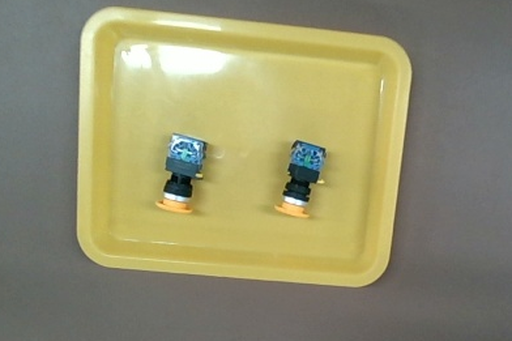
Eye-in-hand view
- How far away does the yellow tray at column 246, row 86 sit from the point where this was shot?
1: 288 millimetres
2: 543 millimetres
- 2: 543 millimetres
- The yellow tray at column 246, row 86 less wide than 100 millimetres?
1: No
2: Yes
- 1: No
